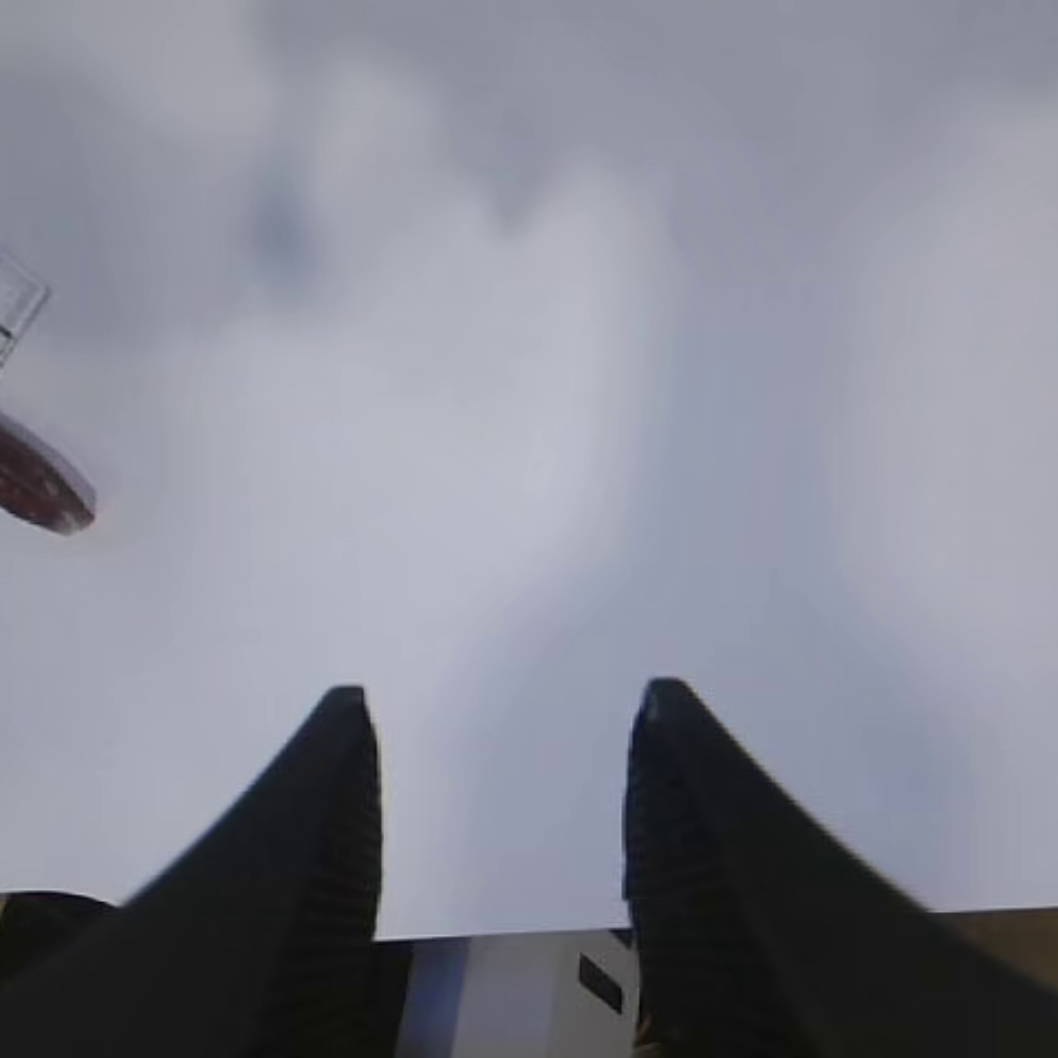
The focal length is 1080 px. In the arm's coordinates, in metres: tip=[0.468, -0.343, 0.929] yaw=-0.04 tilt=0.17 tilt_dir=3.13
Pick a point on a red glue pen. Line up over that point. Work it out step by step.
Red glue pen: at (7, 468)
Spot straight below the gripper: (586, 357)
Gap right in the image ≈ -0.136 m
Gap up in the image ≈ -0.031 m
Image right, in the arm's axes = (cos(yaw), sin(yaw)) = (cos(-0.04), sin(-0.04)) = (0.999, -0.040)
Image up, in the arm's axes = (-sin(yaw), cos(yaw)) = (0.040, 0.999)
Move = gap right × image right + gap up × image up = -0.136 × (0.999, -0.040) + (-0.031) × (0.040, 0.999) = (-0.137, -0.026) m
New position = tip + move = (0.468, -0.343) + (-0.137, -0.026) = (0.331, -0.369) m
Distance to move = √((-0.137)² + (-0.026)²) = 0.139 m
Lined up to begin with (within 0.02 m)? 0.139 ≥ 0.02, so no
